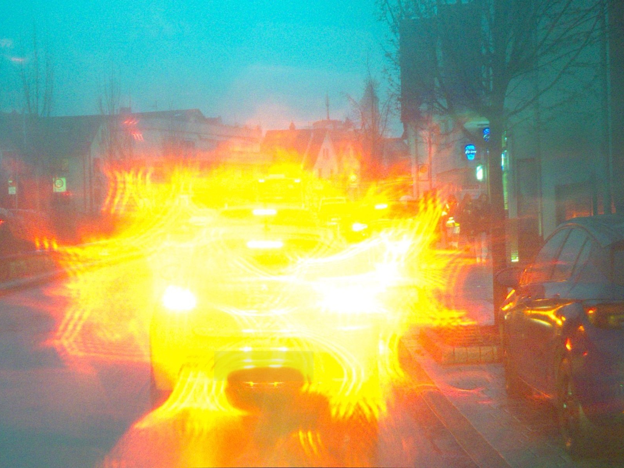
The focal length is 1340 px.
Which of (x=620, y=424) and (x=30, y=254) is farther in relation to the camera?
(x=30, y=254)

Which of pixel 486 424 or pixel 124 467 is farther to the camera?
pixel 486 424

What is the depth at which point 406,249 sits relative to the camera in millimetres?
21608

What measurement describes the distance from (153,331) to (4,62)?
70.5 feet

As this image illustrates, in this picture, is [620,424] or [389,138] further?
[389,138]

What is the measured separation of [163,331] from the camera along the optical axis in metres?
9.57

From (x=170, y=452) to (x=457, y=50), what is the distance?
563cm

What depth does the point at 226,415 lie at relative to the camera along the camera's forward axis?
937 cm

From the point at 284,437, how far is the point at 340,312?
95cm

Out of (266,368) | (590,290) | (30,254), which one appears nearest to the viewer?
(590,290)

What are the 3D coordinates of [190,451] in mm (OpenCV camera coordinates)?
(-843, 1507, 9307)

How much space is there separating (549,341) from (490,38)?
5.80m

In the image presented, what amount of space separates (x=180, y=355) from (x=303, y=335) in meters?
0.88

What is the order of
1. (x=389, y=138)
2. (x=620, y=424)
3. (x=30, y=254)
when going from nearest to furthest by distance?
(x=620, y=424) < (x=30, y=254) < (x=389, y=138)

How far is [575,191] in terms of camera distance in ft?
94.4

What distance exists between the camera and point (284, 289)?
9474 mm

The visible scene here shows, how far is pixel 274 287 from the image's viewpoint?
9450mm

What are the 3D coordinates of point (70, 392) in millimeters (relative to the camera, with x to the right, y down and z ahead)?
(-2150, 1399, 11844)

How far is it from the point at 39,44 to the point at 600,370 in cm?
2991

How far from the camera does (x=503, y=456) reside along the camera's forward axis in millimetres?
8587

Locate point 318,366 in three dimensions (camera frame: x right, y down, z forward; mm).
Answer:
(42, 917, 9342)

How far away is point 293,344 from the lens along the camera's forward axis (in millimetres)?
9418

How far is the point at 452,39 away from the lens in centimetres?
1447
